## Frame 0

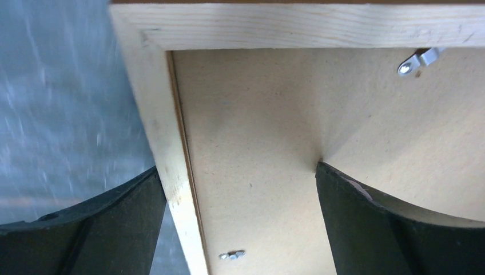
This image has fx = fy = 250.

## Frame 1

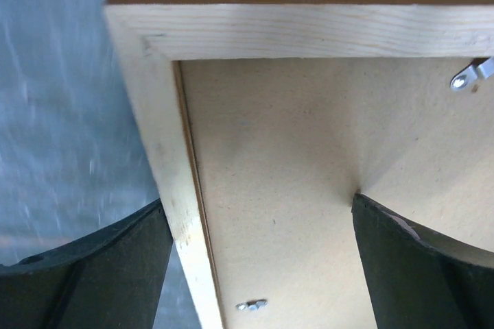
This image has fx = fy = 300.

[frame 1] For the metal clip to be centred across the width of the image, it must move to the left.
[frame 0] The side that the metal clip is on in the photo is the right.
